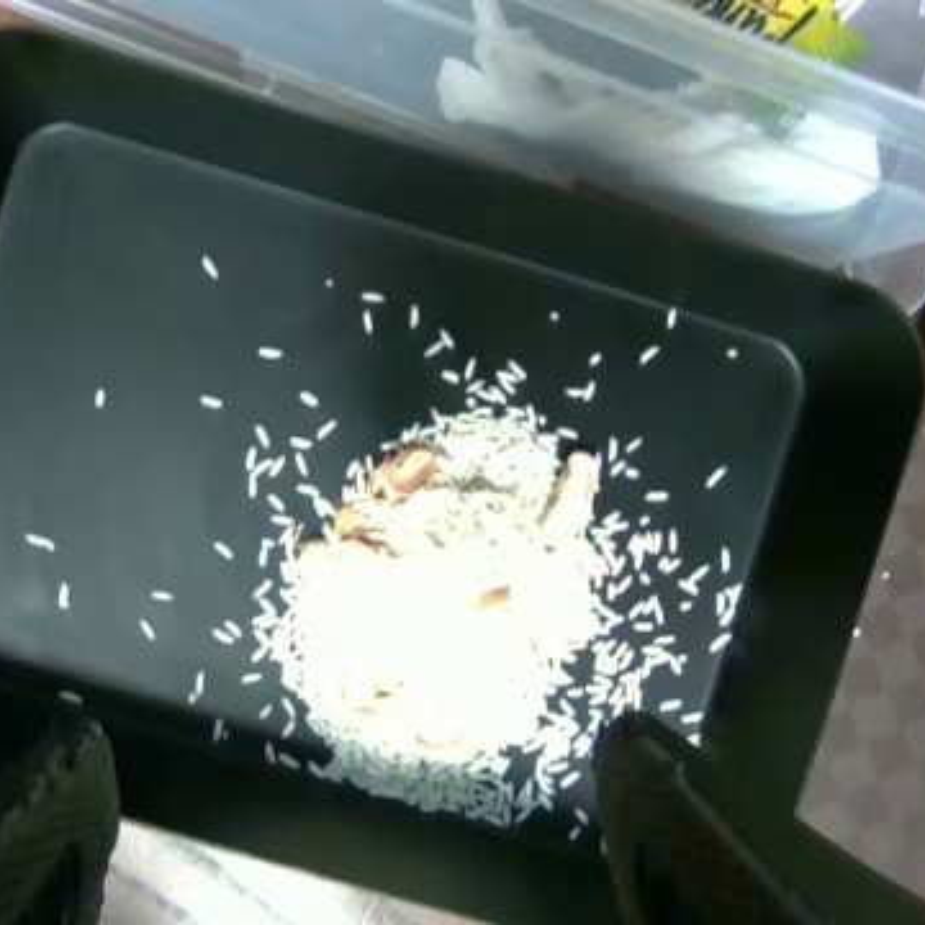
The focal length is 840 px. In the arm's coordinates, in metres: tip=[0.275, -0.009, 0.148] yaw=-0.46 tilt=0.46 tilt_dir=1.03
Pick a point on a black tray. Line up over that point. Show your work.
Black tray: pixel (75, 214)
Spot straight below the gripper: (322, 579)
Offset right in the image ≈ -0.075 m
Offset up in the image ≈ 0.107 m
Image right, in the arm's axes = (cos(yaw), sin(yaw)) = (cos(-0.46), sin(-0.46)) = (0.896, -0.444)
Image up, in the arm's axes = (-sin(yaw), cos(yaw)) = (0.444, 0.896)
Move = offset right × image right + offset up × image up = -0.075 × (0.896, -0.444) + 0.107 × (0.444, 0.896) = (-0.020, 0.129) m
New position = tip + move = (0.275, -0.009) + (-0.020, 0.129) = (0.255, 0.120) m
Length of the move = √((-0.020)² + 0.129²) = 0.131 m
Lined up to begin with (within 0.02 m)? 0.131 ≥ 0.02, so no
